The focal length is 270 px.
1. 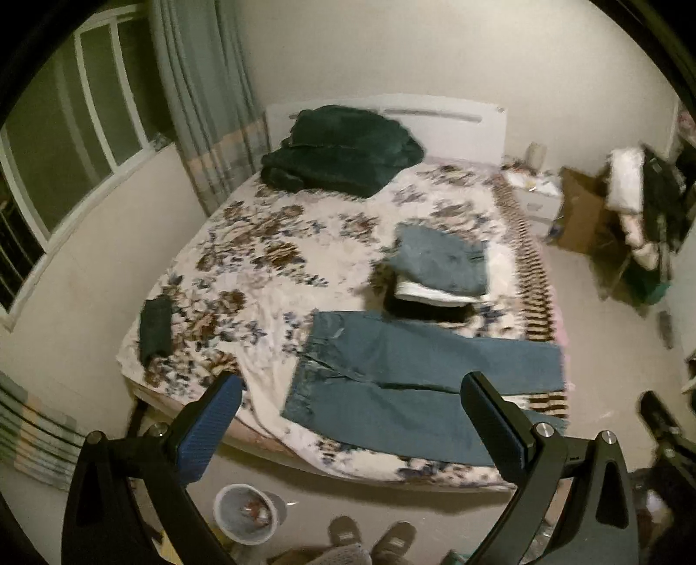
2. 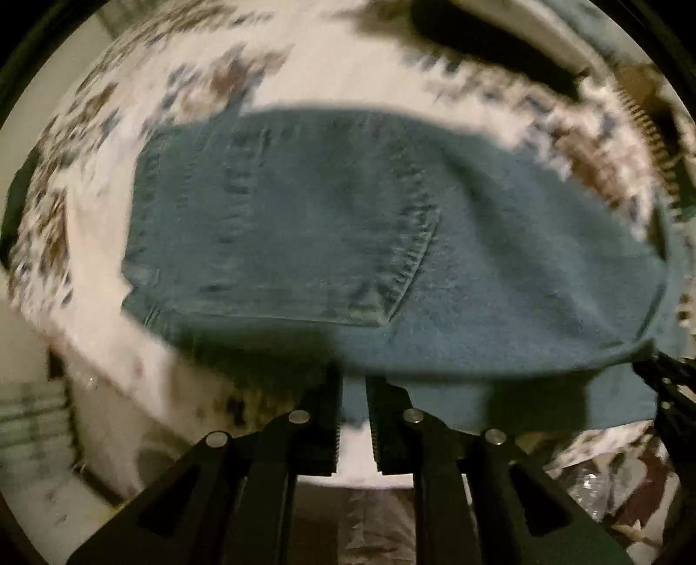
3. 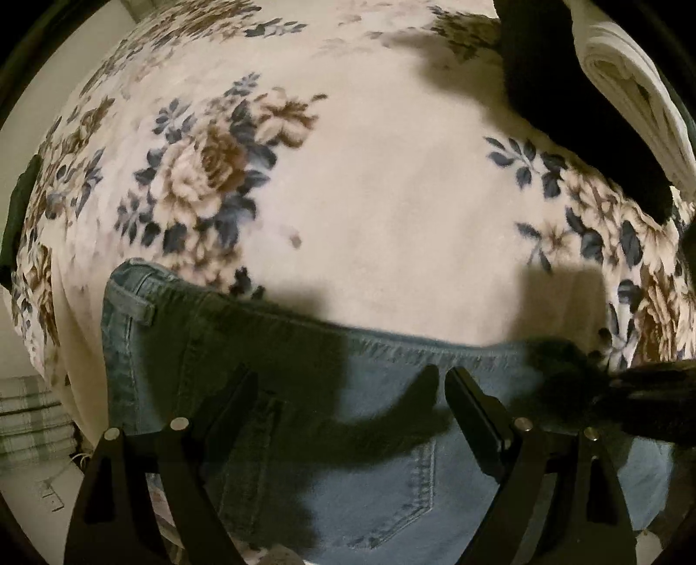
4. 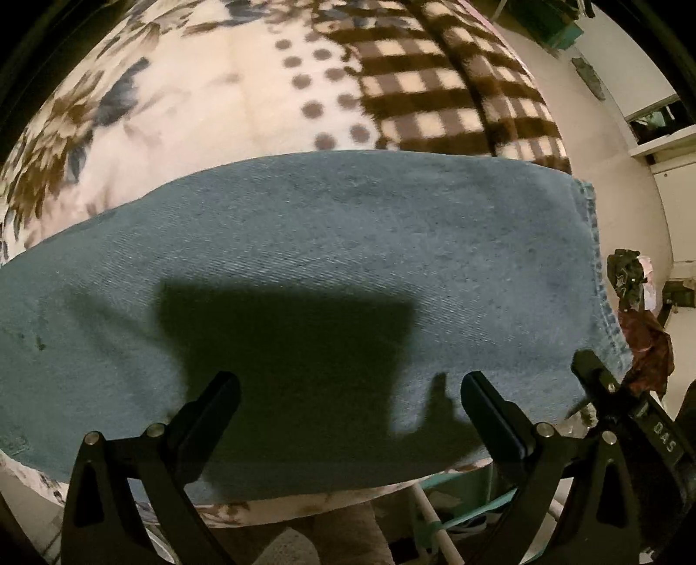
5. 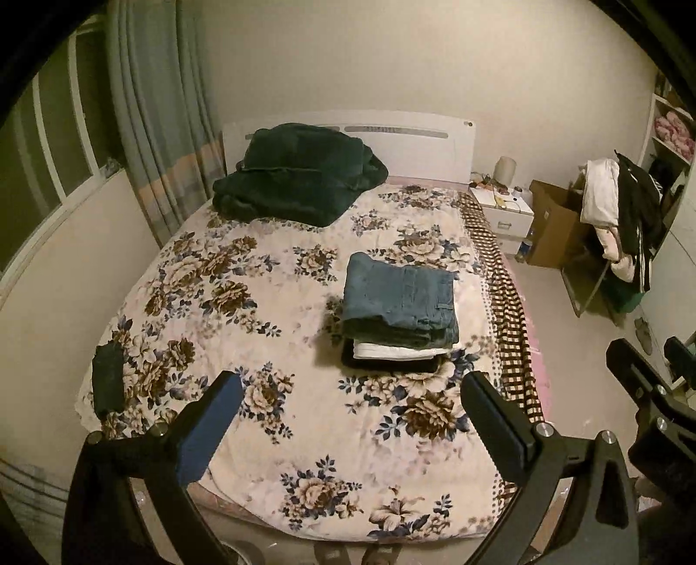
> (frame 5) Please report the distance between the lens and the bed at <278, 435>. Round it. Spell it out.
two feet
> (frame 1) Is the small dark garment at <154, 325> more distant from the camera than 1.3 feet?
yes
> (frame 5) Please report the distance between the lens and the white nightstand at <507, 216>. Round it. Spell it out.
five feet
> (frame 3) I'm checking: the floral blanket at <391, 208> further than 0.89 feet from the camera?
no
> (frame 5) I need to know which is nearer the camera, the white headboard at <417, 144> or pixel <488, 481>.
pixel <488, 481>
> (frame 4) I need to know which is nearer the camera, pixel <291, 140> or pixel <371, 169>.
pixel <371, 169>
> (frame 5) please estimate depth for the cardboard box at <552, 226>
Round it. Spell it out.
five feet
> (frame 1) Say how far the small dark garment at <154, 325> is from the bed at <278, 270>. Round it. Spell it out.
two feet
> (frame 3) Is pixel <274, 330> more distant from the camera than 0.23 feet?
yes
